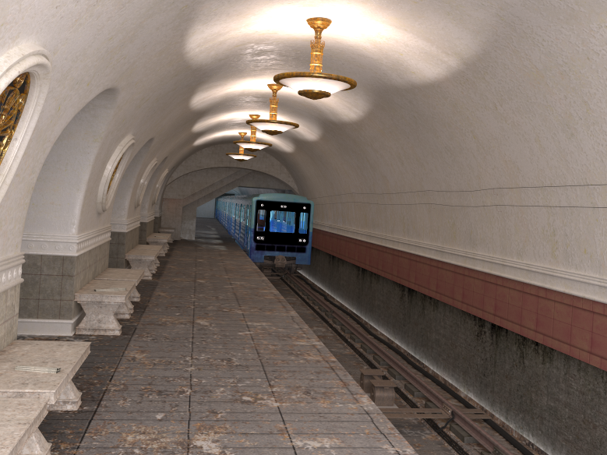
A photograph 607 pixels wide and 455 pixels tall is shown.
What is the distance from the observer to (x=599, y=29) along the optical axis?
5.53 metres

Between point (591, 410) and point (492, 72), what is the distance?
12.5ft

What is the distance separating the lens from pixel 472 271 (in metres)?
10.4

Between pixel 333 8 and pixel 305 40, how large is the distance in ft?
5.38

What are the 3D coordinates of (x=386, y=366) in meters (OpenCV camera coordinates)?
(1.50, 2.49, 12.45)

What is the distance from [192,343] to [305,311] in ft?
35.2

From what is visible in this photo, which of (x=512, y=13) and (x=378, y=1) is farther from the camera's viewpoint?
(x=378, y=1)

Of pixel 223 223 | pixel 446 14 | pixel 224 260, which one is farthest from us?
pixel 223 223

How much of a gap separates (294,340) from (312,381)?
2.08 meters

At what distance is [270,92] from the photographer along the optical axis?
13.9 m

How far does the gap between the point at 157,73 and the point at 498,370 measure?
238 inches

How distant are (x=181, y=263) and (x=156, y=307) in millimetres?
7545

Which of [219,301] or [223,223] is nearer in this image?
[219,301]

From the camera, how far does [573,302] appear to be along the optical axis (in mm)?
7605

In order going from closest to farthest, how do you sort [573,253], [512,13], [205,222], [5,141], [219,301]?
[5,141]
[512,13]
[573,253]
[219,301]
[205,222]

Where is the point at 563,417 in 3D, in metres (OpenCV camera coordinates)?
(2.98, 2.17, 7.89)

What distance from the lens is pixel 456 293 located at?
11.1 metres

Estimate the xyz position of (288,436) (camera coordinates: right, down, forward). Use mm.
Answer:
(-111, 1598, 5356)

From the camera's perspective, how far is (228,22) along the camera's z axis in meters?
7.71

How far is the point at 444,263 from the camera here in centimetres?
1165

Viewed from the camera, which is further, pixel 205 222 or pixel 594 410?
pixel 205 222

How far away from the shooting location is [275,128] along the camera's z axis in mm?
12787

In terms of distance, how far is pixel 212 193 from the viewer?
29.6 metres
